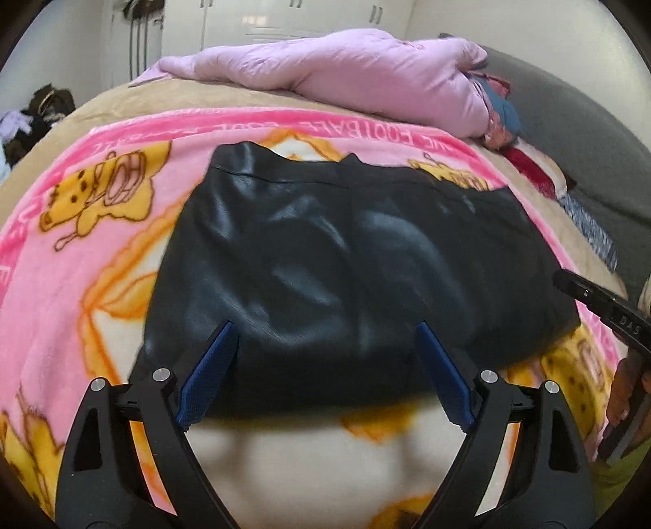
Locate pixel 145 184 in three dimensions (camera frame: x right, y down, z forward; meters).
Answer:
(-0.226, -0.093, 0.247)

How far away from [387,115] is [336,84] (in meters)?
0.179

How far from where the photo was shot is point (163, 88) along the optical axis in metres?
0.664

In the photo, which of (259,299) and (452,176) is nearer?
(259,299)

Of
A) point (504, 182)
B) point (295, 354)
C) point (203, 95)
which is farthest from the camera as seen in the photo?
point (203, 95)

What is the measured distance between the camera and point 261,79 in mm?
636

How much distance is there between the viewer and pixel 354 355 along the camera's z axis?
0.124 m

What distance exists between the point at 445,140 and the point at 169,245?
683mm

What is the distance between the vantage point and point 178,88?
26.00 inches

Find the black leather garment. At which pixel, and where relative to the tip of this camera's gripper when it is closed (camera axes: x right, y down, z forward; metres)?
[346,261], offset (0.014, -0.033, 0.035)

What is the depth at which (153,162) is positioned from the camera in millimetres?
264

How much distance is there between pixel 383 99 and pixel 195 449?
2.578ft

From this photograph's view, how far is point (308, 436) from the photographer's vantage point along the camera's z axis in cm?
12.6

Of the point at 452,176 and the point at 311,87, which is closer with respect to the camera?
the point at 452,176

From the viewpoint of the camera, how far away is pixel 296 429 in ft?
0.419

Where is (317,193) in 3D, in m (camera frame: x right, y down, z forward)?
(-0.006, -0.054, 0.204)

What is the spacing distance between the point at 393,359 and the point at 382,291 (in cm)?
4.4

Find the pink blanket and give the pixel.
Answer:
[73, 261]

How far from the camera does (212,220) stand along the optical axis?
0.162 m
